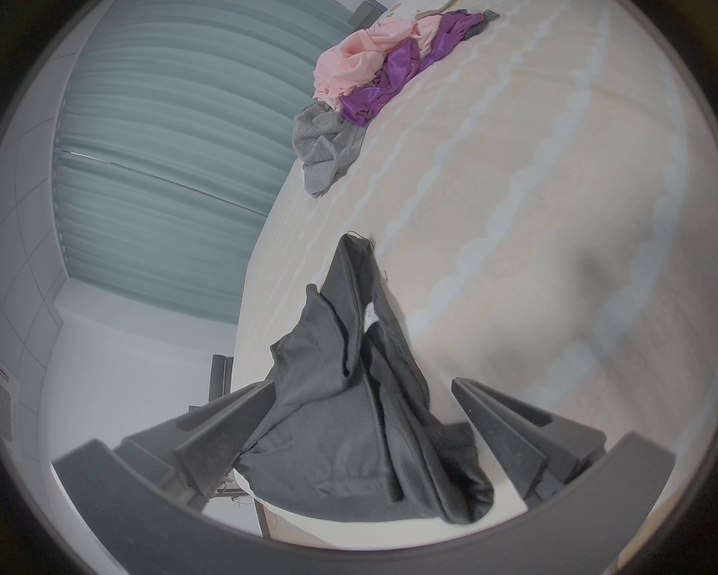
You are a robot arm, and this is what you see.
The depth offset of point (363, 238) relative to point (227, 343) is -1.941 m.
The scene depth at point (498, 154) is 0.095 m.
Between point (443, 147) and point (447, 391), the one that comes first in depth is point (447, 391).
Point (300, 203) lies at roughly 0.471 m from the camera.
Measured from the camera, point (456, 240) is 0.112 m away.
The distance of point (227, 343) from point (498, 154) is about 2.797 m.
